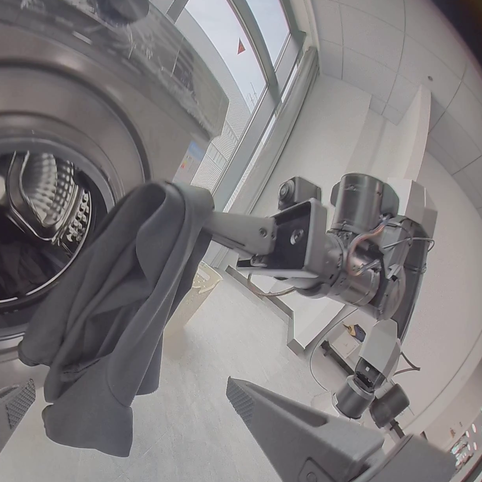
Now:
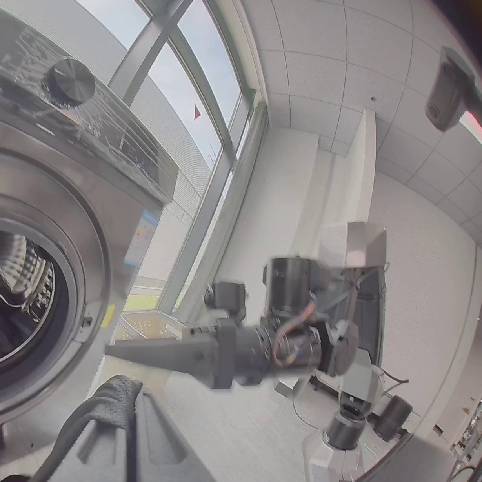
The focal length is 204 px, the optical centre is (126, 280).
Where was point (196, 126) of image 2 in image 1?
[238, 62]
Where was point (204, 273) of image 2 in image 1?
hidden
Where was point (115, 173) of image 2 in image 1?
[165, 97]
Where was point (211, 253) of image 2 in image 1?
[244, 198]
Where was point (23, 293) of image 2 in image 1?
[54, 226]
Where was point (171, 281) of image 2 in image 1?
hidden
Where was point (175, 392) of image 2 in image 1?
[193, 333]
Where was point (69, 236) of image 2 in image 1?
[113, 162]
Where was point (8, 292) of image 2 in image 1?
[39, 225]
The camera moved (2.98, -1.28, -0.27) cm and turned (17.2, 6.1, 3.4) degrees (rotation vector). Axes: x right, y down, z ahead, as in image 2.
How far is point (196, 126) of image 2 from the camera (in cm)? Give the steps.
Same point in image 1: (238, 62)
Lens distortion: too large to triangulate
Estimated depth ≈ 139.5 cm
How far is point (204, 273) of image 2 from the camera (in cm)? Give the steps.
Same point in image 1: hidden, so can't triangulate
Estimated depth ≈ 214.3 cm
